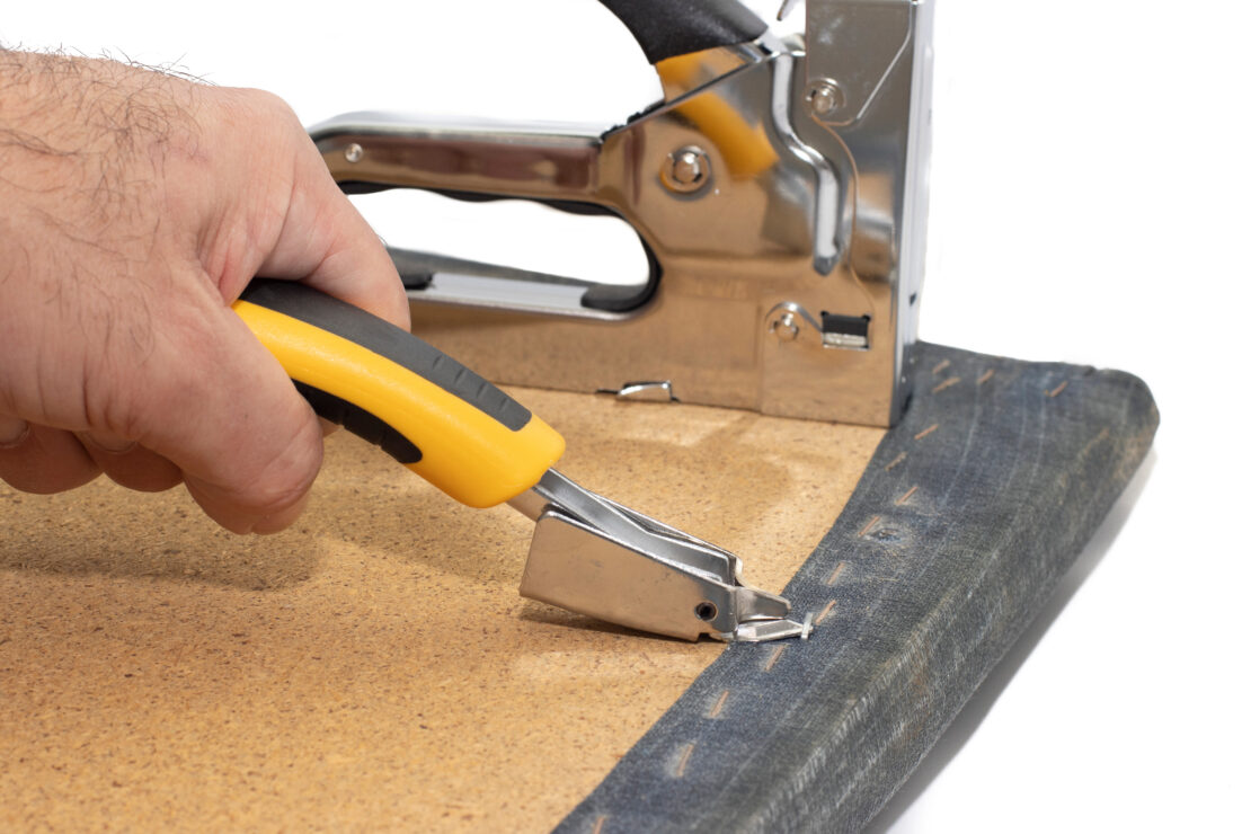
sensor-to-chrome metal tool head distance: 17.4 inches
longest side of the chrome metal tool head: 2.6 inches
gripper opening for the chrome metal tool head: 0.9 inches
